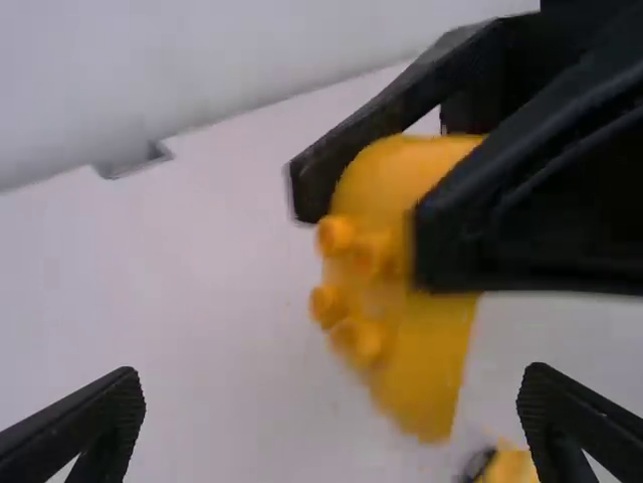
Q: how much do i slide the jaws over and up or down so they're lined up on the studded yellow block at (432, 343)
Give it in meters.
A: Adjust 0.019 meters right and 0.022 meters up.
